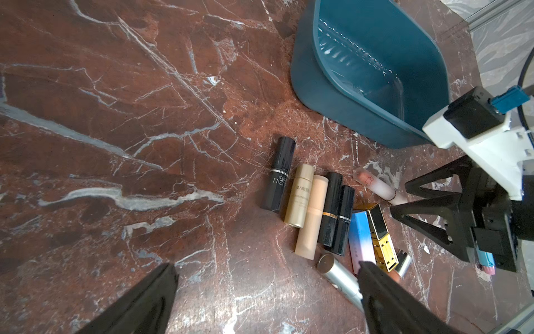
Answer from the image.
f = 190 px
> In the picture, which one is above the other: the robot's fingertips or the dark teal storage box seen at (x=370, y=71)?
the dark teal storage box seen at (x=370, y=71)
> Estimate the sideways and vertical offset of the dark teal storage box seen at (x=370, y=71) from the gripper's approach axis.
17.3 cm right, 7.9 cm up
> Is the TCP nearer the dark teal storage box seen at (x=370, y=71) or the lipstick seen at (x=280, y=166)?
lipstick
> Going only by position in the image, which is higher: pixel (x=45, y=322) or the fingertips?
the fingertips
